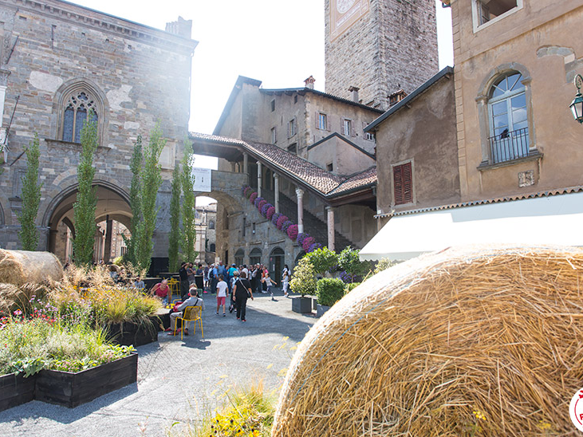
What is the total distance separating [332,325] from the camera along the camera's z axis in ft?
6.48

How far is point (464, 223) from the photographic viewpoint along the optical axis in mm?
8682

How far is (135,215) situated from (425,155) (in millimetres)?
13669

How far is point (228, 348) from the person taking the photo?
675 cm

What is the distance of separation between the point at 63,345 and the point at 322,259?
781cm

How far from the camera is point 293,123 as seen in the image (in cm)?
2581

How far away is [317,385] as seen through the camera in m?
1.94

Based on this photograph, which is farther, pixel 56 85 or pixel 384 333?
pixel 56 85

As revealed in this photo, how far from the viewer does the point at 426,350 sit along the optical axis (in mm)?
1838

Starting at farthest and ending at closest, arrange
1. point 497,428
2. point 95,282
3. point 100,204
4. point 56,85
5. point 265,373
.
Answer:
point 100,204, point 56,85, point 95,282, point 265,373, point 497,428

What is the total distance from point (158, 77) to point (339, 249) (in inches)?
535

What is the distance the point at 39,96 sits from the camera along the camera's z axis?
703 inches

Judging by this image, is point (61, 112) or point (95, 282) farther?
point (61, 112)

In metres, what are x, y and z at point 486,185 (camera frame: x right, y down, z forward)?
(4.95, -0.84, 9.48)

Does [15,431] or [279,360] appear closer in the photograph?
[15,431]

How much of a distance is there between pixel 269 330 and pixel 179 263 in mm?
11810

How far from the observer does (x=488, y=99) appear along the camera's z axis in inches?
382

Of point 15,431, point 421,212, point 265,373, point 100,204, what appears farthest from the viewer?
point 100,204

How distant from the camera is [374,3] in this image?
27592 millimetres

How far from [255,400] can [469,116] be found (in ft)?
31.3

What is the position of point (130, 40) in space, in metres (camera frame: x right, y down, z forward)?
(-8.59, -9.51, 19.98)

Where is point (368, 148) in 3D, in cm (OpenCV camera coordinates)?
(536, -484, 2589)

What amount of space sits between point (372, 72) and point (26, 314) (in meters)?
26.6
